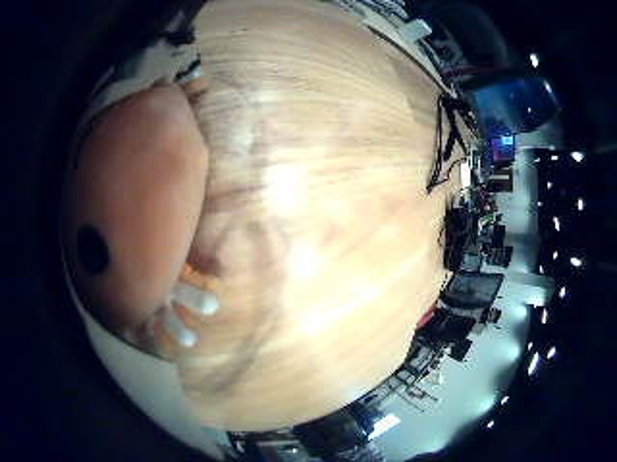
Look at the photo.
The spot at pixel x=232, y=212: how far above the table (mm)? About 0 millimetres
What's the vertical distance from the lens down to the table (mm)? About 74 millimetres
